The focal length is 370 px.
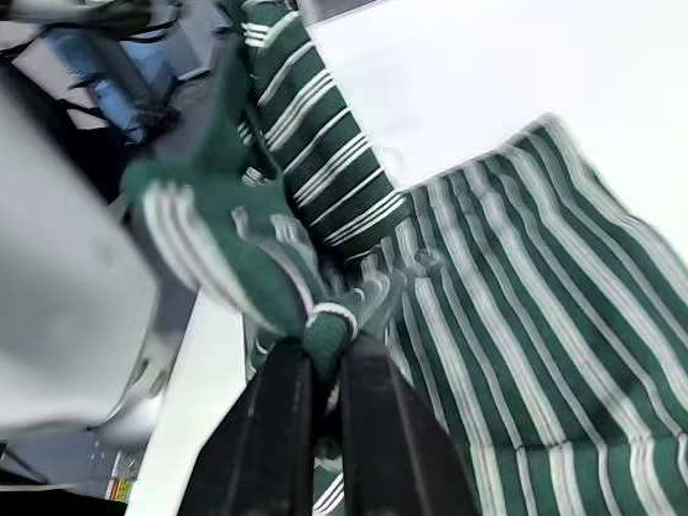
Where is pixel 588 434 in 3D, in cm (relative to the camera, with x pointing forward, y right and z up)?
(15.7, 10.6, -7.6)

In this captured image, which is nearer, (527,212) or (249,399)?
(249,399)

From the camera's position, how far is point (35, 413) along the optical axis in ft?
0.700

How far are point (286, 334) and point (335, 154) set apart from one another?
0.131m

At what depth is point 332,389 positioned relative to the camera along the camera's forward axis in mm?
78

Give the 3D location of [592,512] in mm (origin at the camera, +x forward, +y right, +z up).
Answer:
(142, 99, -102)

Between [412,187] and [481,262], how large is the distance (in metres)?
0.128

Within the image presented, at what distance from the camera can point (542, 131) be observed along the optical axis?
0.328 metres

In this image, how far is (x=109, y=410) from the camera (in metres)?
0.257

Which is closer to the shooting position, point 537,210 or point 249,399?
point 249,399

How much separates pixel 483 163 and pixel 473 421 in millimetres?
200

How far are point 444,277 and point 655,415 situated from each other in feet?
0.407

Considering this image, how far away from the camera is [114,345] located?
0.863ft

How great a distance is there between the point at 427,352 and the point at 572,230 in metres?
0.114

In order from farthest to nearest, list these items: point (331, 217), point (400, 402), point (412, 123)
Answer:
point (412, 123) → point (331, 217) → point (400, 402)

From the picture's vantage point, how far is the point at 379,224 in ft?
0.819

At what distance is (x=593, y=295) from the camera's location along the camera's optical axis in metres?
0.198

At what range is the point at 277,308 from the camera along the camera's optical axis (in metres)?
0.089

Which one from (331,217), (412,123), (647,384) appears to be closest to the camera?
(647,384)

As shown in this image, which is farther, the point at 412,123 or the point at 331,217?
the point at 412,123

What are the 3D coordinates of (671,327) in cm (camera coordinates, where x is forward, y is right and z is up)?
(17.5, 15.4, -3.3)

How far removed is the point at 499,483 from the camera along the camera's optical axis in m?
0.158

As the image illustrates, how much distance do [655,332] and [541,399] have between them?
6.2 cm
